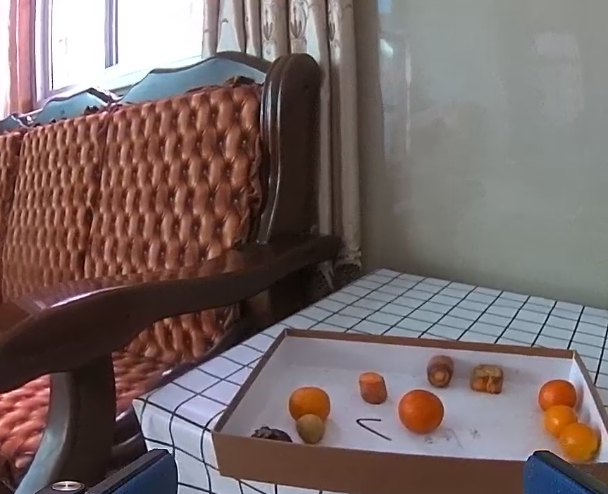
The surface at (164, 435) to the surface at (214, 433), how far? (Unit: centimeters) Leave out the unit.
14.7

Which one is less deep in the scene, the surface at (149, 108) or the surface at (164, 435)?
surface at (164, 435)

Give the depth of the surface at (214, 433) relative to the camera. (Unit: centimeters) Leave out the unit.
39.8

